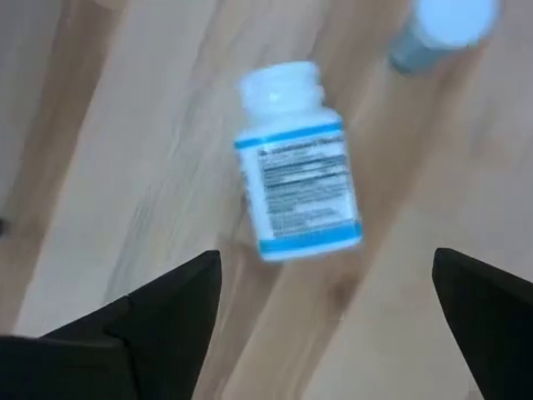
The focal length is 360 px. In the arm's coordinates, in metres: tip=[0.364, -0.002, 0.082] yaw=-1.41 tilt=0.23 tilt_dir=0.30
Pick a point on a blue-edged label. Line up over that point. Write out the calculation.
Blue-edged label: pixel (297, 190)
Spot straight below the gripper: (321, 234)
Gap right in the picture ≈ -0.011 m
Gap up in the picture ≈ 0.019 m
Picture right, in the arm's axes = (cos(yaw), sin(yaw)) = (cos(-1.41), sin(-1.41)) = (0.160, -0.987)
Picture up, in the arm's axes = (-sin(yaw), cos(yaw)) = (0.987, 0.160)
Move = gap right × picture right + gap up × picture up = -0.011 × (0.160, -0.987) + 0.019 × (0.987, 0.160) = (0.017, 0.014) m
Target = tip + move = (0.364, -0.002) + (0.017, 0.014) = (0.381, 0.012) m
Distance to move = √(0.017² + 0.014²) = 0.022 m
Lined up before the move (within 0.02 m)? 0.022 ≥ 0.02, so no
